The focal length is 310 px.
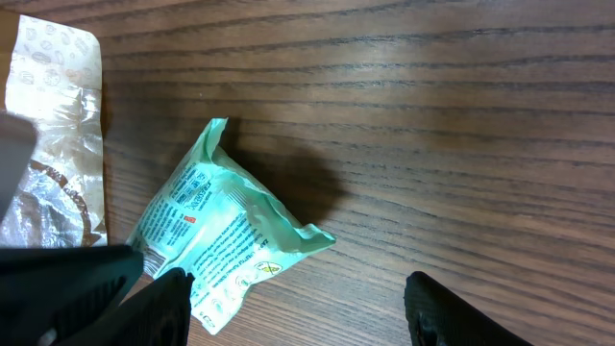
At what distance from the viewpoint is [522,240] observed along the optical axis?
0.126 metres

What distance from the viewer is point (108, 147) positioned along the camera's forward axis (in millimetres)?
182

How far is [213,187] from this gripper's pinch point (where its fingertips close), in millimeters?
57

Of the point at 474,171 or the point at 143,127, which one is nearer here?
the point at 474,171

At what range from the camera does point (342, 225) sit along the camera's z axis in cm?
15.1

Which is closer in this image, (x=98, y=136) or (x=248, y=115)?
(x=248, y=115)

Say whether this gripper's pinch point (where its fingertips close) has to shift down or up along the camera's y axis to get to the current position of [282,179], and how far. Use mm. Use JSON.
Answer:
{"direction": "up", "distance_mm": 31}

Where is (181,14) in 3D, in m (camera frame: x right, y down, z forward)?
(-0.054, -0.069, 0.136)

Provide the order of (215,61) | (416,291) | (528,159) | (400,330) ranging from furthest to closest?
(400,330), (215,61), (528,159), (416,291)

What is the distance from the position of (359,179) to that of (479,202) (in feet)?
0.161

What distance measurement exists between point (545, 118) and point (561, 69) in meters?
0.016

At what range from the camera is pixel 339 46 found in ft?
0.393

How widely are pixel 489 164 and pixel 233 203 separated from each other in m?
0.101

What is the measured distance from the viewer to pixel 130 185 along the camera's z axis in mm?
189

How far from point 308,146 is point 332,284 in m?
0.078

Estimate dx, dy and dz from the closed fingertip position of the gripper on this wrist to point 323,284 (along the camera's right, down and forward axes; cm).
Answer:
(1.0, 2.6, 7.4)

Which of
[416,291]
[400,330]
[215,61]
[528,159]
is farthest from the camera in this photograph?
[400,330]

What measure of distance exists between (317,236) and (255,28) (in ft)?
0.295

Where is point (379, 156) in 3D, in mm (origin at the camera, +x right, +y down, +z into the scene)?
(31, -6, 132)

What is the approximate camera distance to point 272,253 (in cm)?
12.8

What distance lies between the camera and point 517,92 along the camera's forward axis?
0.351ft

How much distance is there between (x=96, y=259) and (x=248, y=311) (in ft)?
0.315

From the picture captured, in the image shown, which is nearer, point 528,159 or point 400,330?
point 528,159

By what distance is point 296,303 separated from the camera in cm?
18.1

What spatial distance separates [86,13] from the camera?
151 millimetres

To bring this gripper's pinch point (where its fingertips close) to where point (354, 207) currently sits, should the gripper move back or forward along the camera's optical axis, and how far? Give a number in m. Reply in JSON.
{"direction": "forward", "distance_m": 0.050}

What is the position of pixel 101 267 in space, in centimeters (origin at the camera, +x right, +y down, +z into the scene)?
(-9.3, 4.4, 14.1)
